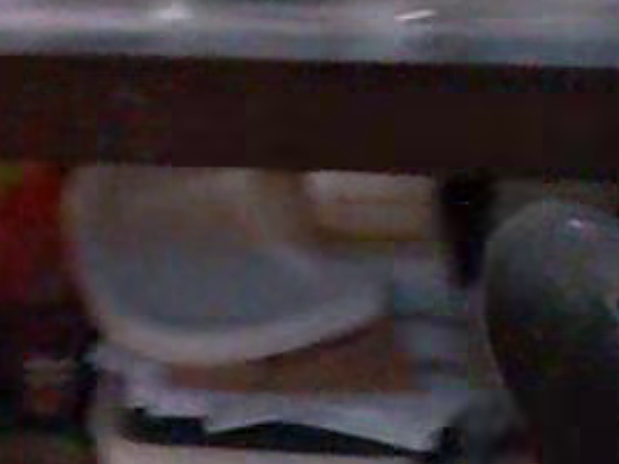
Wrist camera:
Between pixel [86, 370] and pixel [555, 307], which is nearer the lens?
pixel [555, 307]
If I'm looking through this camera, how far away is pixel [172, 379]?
861 mm
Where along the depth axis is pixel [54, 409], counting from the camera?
1003 mm
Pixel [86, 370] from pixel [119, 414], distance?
131 mm
